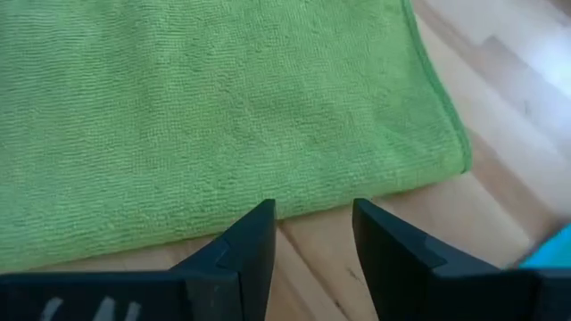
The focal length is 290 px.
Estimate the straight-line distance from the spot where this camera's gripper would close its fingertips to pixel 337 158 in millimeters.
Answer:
36

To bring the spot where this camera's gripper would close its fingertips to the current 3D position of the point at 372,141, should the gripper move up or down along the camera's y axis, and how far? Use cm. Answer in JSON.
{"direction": "up", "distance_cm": 2.8}

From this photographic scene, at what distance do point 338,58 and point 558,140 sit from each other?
118 millimetres

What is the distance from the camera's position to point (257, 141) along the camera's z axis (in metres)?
0.140

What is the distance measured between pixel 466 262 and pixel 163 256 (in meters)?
0.115

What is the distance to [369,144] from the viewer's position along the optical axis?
139 millimetres

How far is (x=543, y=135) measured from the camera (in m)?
0.145

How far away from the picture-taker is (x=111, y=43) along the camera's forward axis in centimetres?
15.3

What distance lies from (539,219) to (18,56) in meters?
0.270

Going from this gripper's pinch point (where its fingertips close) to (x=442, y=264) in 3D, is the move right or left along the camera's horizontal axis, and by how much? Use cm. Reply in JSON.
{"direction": "right", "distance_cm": 2.1}

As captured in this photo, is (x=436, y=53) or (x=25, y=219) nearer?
(x=25, y=219)

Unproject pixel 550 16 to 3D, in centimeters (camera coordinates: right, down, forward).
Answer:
(14.9, -8.4, 16.5)

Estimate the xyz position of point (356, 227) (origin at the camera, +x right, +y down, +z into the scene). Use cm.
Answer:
(2.3, 2.3, 10.0)

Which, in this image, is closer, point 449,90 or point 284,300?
point 284,300

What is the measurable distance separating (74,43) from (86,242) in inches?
4.14

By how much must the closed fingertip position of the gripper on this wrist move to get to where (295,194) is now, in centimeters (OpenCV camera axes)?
(-0.8, -0.4, 2.1)

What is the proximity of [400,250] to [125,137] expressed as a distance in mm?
131

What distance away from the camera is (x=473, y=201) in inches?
5.32

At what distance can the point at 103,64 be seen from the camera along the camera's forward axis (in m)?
0.149

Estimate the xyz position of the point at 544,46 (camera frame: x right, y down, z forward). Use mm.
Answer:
(142, -64, 159)

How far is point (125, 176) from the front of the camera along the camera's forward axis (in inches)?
5.26

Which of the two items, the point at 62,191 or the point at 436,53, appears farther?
the point at 436,53

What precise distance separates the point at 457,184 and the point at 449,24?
0.092 metres

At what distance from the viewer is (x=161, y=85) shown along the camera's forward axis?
0.147m

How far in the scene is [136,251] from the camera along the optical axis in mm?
126
